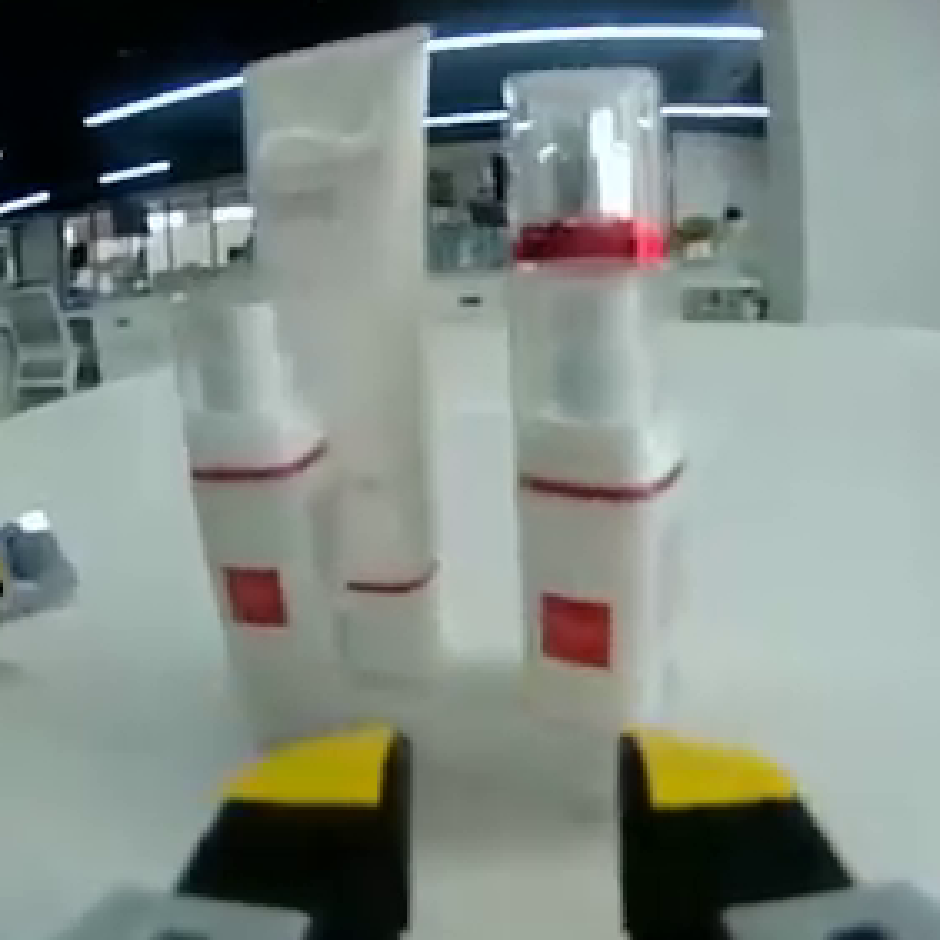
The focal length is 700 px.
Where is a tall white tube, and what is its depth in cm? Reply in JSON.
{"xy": [345, 278], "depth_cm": 17.3}
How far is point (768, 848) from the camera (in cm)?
7.4
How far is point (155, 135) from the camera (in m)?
4.498
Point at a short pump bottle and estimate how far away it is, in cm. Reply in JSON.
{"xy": [255, 528], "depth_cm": 14.5}
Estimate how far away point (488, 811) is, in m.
0.160
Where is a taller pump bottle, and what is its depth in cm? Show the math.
Pixel: (588, 445)
Edges: (510, 407), (660, 398)
Apparent span = sqrt((660 - 510)^2 + (407 - 398)^2) = 150 px
Real span ≈ 2.8 cm
Distance = focal length * real span / apparent span = 700 * 2.8 / 150 = 13.1 cm
